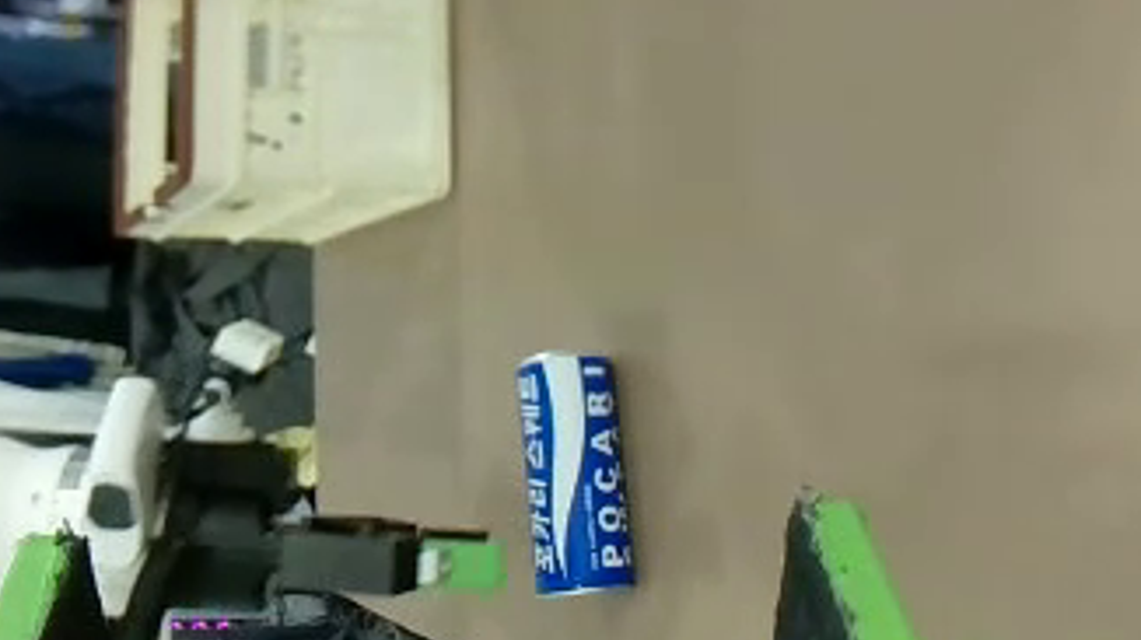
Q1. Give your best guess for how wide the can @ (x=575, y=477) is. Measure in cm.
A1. 5.5 cm or so.

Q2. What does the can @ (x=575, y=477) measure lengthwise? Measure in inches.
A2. About 5.1 in, I think.

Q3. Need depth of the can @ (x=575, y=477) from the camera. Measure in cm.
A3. 66.4 cm or so.

